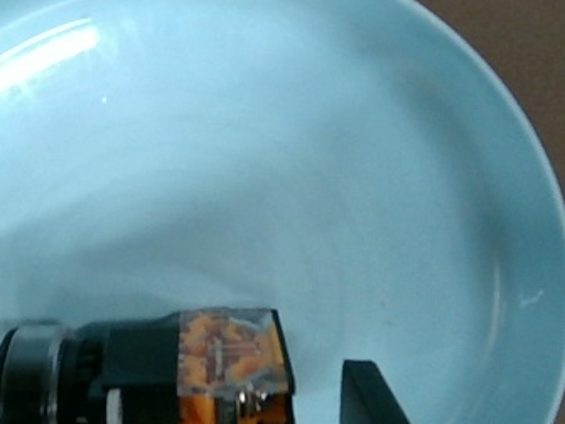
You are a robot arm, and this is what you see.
<question>Which horizontal and vertical shift centers the end effector on the pale blue plate @ x=150, y=107?</question>
<answer>0.2 centimetres to the right, 7.2 centimetres up</answer>
<question>In a straight line, how far is the orange switch @ x=144, y=409 from the fingertips?</question>
<answer>2.9 centimetres</answer>
<question>What is the distance between the camera and the pale blue plate @ x=150, y=107?</question>
<answer>14.9 centimetres</answer>
